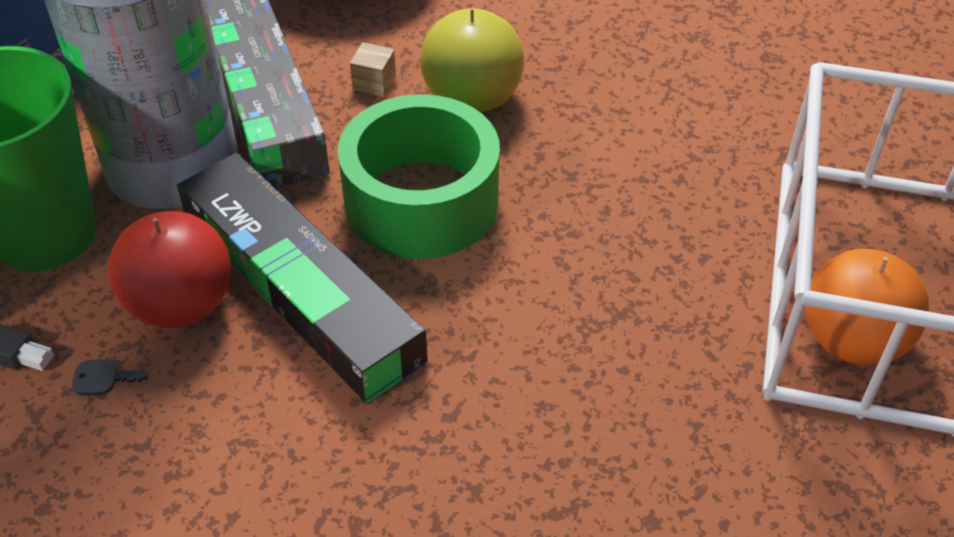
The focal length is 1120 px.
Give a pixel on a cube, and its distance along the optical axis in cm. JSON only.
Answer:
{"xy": [373, 69], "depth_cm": 78.0}

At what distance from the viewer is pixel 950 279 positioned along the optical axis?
0.684 metres

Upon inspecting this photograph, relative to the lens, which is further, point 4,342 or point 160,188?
point 160,188

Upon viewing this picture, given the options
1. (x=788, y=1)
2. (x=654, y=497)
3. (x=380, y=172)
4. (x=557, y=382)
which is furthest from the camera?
(x=788, y=1)

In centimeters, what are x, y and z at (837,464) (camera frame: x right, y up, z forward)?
(19.2, -10.4, 59.8)

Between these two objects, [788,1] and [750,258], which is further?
[788,1]

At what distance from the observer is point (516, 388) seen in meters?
0.630

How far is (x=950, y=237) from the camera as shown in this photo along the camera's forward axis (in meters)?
0.707

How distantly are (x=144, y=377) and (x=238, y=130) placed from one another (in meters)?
0.211

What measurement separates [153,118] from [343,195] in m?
0.122

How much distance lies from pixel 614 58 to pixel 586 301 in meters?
0.234

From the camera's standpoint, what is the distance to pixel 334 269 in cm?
64.8

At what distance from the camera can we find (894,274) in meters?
0.607

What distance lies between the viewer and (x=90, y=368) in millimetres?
634

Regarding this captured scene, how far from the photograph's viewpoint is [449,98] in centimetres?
72.0

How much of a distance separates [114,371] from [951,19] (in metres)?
0.657

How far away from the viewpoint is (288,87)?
745mm

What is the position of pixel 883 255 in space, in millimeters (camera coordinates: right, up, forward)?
(224, 7, 618)
